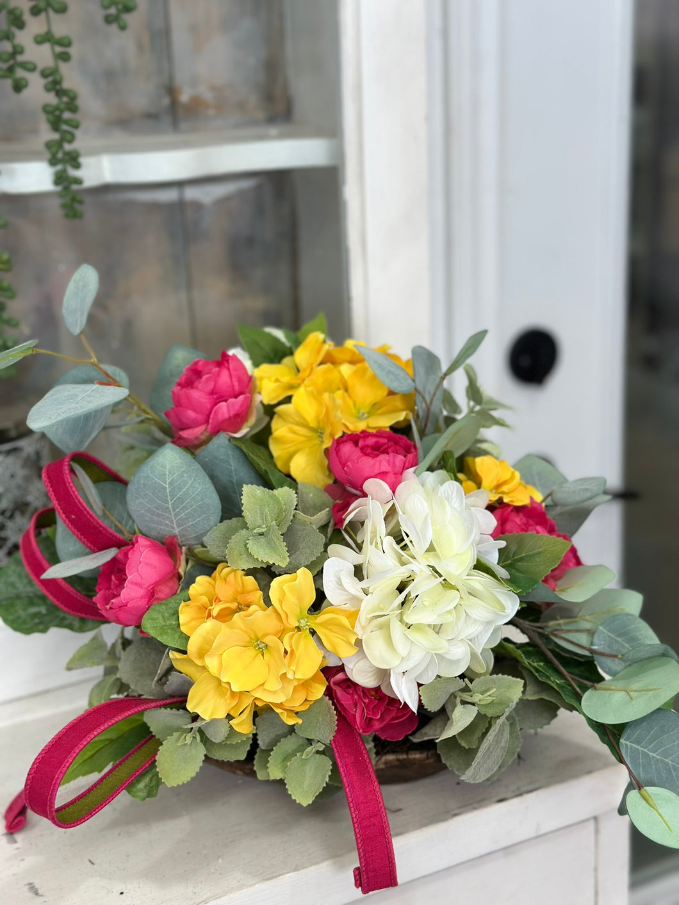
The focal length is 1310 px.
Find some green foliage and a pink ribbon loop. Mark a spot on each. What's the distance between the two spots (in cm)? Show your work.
Green foliage: pixel (72, 403), depth ≈ 101.5 cm
Pink ribbon loop: pixel (365, 811), depth ≈ 100.4 cm
Offset across the image ≈ 38.7 cm
Depth offset = 101.5 − 100.4 = 1.1 cm
Distance = √(offset across the image² + depth offset²) = √(38.7² + 1.1²) = 38.7 cm
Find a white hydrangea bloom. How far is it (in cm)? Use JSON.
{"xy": [421, 585], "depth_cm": 99.0}
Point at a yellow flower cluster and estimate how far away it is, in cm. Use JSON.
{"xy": [257, 645], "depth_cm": 101.0}
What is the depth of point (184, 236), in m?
1.382
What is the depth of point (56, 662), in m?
1.339
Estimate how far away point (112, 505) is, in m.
1.154
